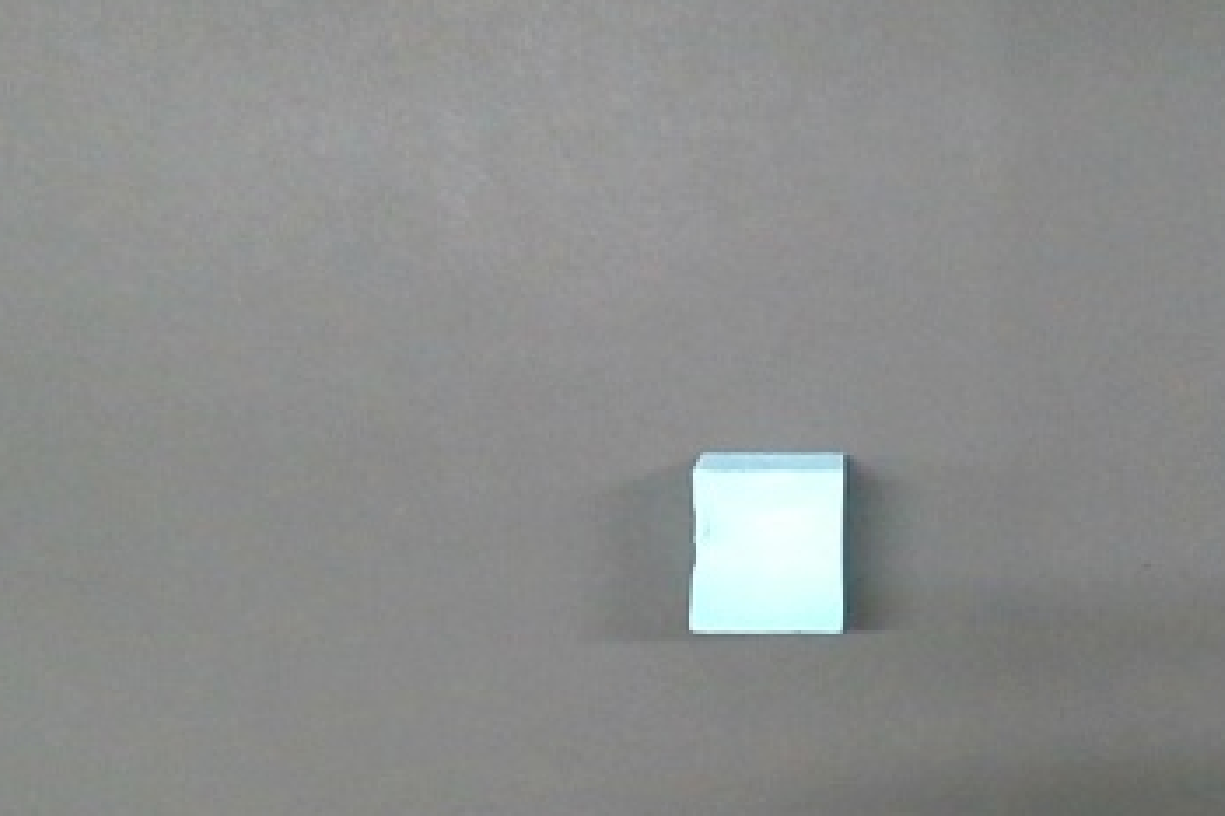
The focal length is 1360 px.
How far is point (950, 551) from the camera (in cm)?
56.2
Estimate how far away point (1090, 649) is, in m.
0.569
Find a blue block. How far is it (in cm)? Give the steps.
Position in the image: (768, 509)
Edge pixels: (768, 457), (768, 632)
Apparent span = 632 - 457 = 175 px
True span ~ 6.5 cm
Depth = focal length * true span / apparent span = 1360 * 6.5 / 175 = 50.5 cm
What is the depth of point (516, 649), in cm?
57.6
